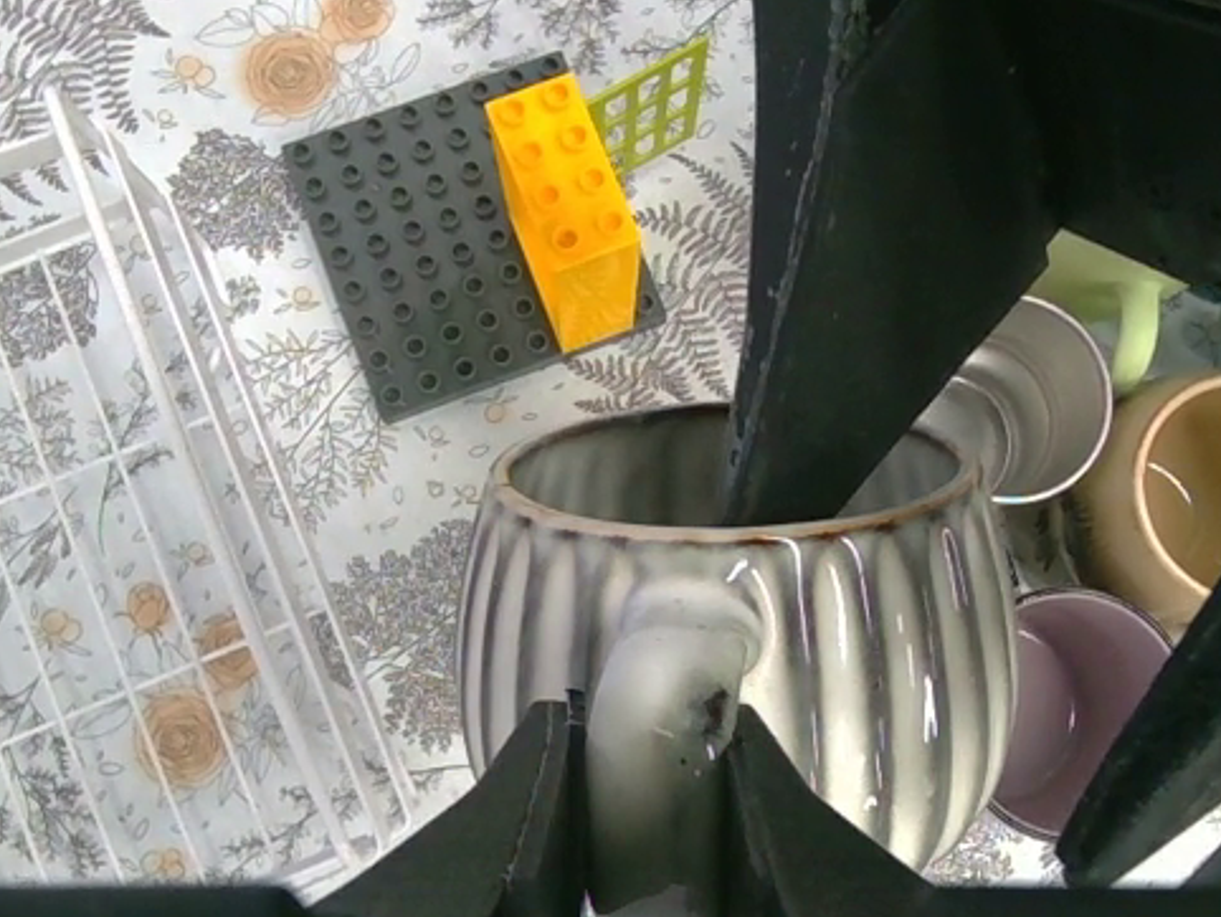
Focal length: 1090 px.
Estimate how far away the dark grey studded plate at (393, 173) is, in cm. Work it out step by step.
Physical span ≈ 12.7 cm
Edge pixels: (420, 100), (516, 372)
Span in pixels = √((516 − 420)² + (372 − 100)²) = 288 px
Distance = focal length × physical span ÷ span in pixels = 1090 × 12.7 ÷ 288 = 48.1 cm
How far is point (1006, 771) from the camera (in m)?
0.44
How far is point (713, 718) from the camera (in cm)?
13.0
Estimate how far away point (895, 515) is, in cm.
15.6
